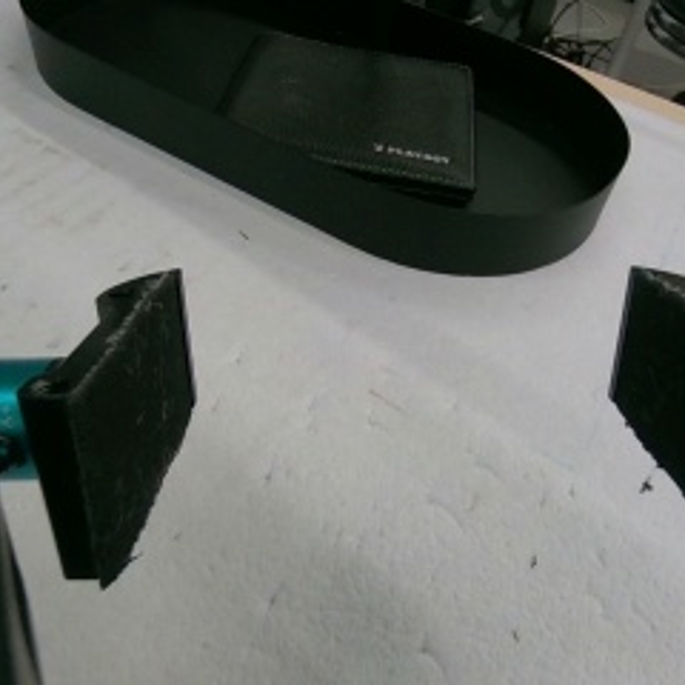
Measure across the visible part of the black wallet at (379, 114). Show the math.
Actual size ≈ 10.9 cm
Endpoints: (234, 78), (472, 138)
Size in the image = √((472 − 234)² + (138 − 78)²) = 245 px
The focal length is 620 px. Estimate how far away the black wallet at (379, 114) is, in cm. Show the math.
Distance from the camera = focal length × actual size ÷ size in the image = 620 × 10.9 ÷ 245 = 27.6 cm
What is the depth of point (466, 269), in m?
0.23
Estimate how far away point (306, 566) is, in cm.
15.5
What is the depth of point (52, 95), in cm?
28.2
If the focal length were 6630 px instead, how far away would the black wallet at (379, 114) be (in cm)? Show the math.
Distance from the camera = focal length × actual size ÷ size in the image = 6630 × 10.9 ÷ 245 = 295.0 cm
